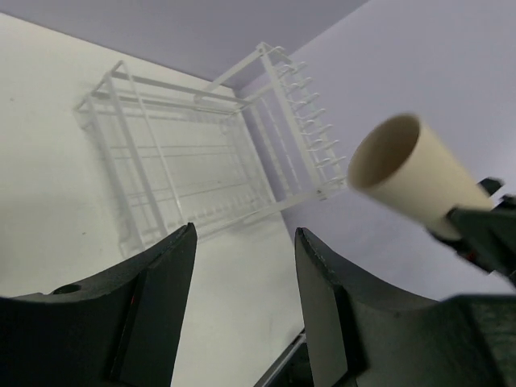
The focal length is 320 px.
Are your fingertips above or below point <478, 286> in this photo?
Above
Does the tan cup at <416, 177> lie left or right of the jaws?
Right
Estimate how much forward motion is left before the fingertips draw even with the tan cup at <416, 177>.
Approximately 0.109 m
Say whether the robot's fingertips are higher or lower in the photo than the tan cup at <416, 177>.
Lower
